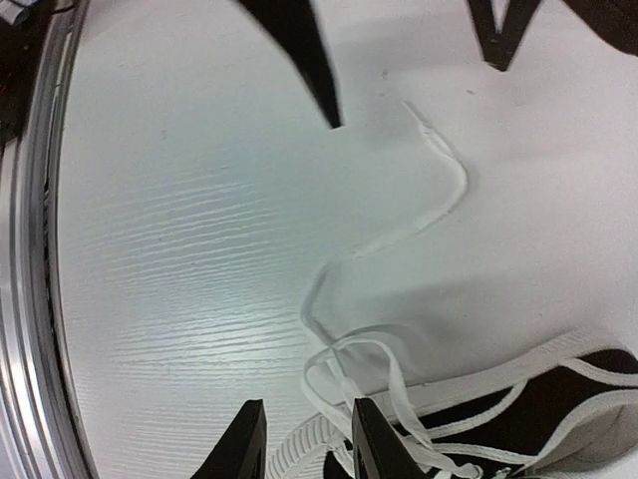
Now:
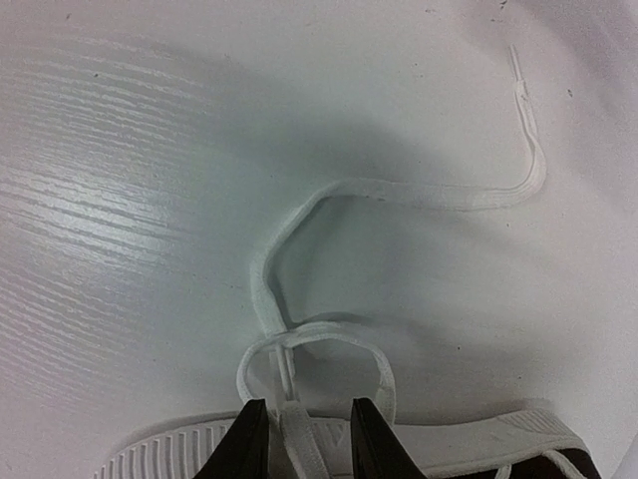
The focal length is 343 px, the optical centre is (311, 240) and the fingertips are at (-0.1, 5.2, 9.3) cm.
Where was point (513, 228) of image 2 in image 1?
[465, 220]
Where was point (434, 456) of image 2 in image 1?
[453, 392]
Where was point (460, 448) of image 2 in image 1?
[478, 382]
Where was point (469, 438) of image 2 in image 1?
[491, 374]
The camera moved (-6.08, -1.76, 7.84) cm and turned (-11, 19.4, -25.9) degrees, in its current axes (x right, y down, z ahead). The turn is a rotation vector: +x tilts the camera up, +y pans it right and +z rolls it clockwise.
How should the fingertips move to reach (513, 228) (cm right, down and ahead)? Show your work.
Match in image 1: (465, 220)
Lens distortion: too large to triangulate
Estimated depth ≈ 13.6 cm
Right of the camera ≈ 9.1 cm
Down from the camera ≈ -0.5 cm
From the fingertips = (right, down, depth) - fingertips = (9.1, -0.5, 13.6) - (-0.1, 5.2, 9.3) = (9.2, -5.7, 4.3) cm
If I closed now, would that point be between the fingertips? no
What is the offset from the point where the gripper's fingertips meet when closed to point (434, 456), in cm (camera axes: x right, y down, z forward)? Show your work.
Match in image 1: (453, 392)
Lens distortion: too large to triangulate
Estimated depth ≈ 10.7 cm
Right of the camera ≈ 4.6 cm
Down from the camera ≈ 8.2 cm
From the fingertips = (right, down, depth) - fingertips = (4.6, 8.2, 10.7) - (-0.1, 5.2, 9.3) = (4.7, 3.0, 1.4) cm
If I closed now, would that point be between the fingertips? no
